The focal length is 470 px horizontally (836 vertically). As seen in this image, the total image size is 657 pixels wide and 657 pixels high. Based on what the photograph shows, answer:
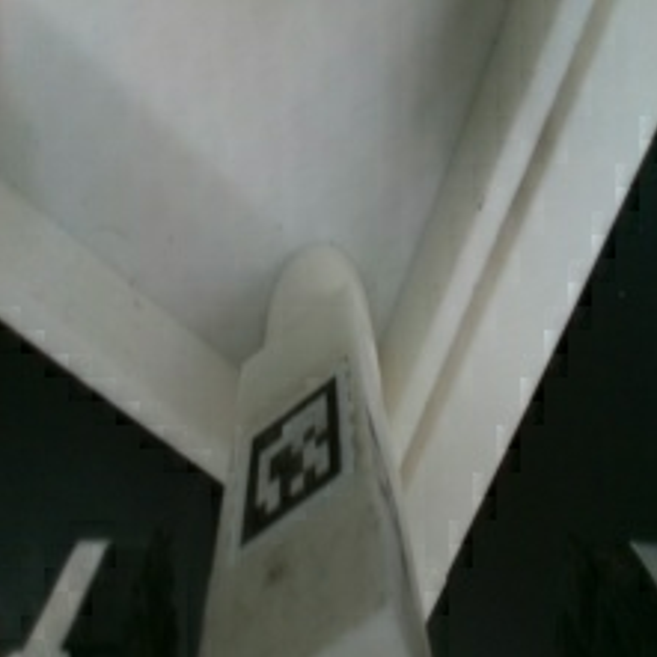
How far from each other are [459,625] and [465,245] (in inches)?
4.08

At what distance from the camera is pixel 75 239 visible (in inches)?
5.42

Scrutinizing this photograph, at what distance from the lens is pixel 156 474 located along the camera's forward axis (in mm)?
161

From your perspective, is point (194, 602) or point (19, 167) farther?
point (194, 602)

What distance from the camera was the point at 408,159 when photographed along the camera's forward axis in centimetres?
13.6

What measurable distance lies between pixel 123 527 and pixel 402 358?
0.105 metres

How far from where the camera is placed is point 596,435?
0.165 metres

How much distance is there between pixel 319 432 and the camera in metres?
0.091

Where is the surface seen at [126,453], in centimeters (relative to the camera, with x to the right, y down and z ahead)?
(-6.8, 2.4, 15.9)

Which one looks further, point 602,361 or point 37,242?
point 602,361

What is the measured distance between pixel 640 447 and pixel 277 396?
0.456 ft

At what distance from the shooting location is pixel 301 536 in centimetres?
7.7

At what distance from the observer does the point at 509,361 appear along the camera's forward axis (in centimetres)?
12.5

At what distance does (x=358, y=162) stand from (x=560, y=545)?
0.376 ft

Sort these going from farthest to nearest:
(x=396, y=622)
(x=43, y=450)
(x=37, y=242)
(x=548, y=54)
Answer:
(x=43, y=450) → (x=37, y=242) → (x=548, y=54) → (x=396, y=622)

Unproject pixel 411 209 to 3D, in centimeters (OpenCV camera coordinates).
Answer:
(2.5, -2.0, 14.0)

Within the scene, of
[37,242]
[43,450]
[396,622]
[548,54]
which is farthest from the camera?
[43,450]

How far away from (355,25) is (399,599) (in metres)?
0.091

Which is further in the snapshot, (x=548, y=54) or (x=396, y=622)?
(x=548, y=54)

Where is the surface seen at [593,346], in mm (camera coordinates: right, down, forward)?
(88, 3, 157)

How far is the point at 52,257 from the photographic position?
0.128 metres

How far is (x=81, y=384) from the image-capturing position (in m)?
0.152

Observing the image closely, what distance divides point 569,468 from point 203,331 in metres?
0.130
